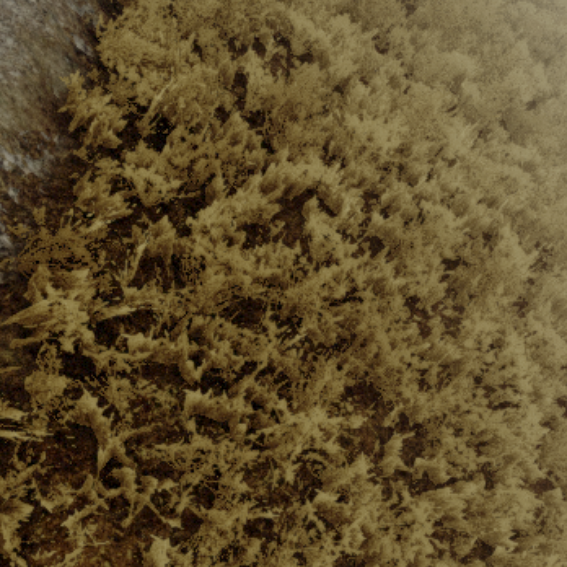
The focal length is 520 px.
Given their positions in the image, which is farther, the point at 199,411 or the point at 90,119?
the point at 90,119

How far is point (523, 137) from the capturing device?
288 inches

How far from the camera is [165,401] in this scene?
3.81 metres

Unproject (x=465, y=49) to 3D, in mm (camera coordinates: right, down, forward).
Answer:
(2595, -3271, 7441)

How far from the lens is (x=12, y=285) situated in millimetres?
3681

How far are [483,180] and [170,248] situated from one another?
3.93 m

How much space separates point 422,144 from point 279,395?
11.3ft

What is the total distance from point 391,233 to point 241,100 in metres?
2.08

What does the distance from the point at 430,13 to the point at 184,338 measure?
6.05 metres

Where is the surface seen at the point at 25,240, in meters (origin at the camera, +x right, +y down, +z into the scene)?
(-1.77, -0.28, 3.87)

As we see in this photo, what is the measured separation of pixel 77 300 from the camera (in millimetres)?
3654

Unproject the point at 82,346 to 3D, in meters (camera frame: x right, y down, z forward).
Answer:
(-1.35, 0.44, 3.69)

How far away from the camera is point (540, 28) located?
859cm

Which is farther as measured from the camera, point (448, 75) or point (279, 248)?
point (448, 75)

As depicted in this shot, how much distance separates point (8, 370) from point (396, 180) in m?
4.03

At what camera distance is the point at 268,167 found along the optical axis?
5290 millimetres

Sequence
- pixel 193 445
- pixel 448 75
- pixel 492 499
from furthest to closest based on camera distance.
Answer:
pixel 448 75
pixel 492 499
pixel 193 445

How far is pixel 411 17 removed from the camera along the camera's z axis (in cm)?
774

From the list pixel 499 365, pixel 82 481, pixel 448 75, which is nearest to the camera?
pixel 82 481

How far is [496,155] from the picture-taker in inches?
265

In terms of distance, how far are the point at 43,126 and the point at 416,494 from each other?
413 cm

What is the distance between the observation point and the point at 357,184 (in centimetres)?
569

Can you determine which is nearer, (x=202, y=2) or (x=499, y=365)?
(x=499, y=365)
